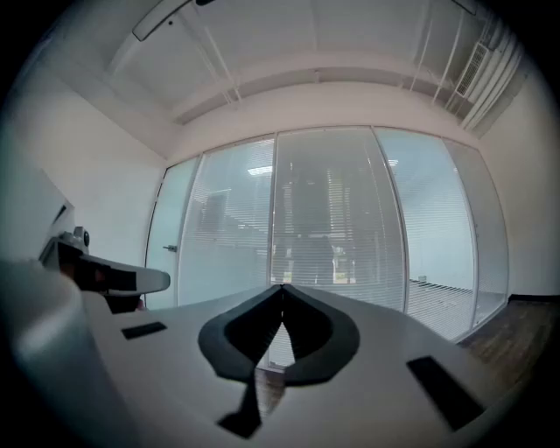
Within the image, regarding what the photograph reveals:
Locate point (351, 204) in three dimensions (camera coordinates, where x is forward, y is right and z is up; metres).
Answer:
(1.099, 0.633, 0.158)

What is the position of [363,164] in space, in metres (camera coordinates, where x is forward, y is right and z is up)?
(1.147, 0.836, 0.576)

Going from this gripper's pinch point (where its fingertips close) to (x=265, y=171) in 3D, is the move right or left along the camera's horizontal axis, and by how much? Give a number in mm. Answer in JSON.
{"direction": "left", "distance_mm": 158}

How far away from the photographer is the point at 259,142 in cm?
152.6

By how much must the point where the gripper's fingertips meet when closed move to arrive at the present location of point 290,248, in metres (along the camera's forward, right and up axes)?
(1.030, 0.089, -0.183)

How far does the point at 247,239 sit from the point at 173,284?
1247 mm

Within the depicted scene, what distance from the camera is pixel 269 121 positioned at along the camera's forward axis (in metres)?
1.589

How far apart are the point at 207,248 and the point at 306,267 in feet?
3.472

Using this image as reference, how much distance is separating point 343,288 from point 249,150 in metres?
1.792

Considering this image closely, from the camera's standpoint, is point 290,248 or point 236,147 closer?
point 290,248

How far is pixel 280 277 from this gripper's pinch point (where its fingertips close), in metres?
1.079

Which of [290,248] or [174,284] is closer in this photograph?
[290,248]

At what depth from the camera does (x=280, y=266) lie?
1.119 metres

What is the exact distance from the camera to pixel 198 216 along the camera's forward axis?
4.829 feet

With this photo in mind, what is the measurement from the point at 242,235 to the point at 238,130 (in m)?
1.567

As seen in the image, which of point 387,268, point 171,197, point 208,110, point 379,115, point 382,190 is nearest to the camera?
point 387,268

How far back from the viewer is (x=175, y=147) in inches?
83.32

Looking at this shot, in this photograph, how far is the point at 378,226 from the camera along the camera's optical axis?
1.000 metres

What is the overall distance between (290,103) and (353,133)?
1.092 metres

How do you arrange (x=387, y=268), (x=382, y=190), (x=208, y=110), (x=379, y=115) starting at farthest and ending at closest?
(x=208, y=110)
(x=379, y=115)
(x=382, y=190)
(x=387, y=268)

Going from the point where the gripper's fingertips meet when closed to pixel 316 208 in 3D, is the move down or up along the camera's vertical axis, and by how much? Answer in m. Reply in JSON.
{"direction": "up", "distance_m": 0.173}

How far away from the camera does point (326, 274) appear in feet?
3.348

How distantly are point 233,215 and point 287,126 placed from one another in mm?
1313

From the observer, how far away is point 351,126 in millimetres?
1283

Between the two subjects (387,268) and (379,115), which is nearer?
(387,268)

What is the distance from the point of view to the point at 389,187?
103.9 cm

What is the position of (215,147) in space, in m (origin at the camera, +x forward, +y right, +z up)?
(1.709, -0.971, 1.115)
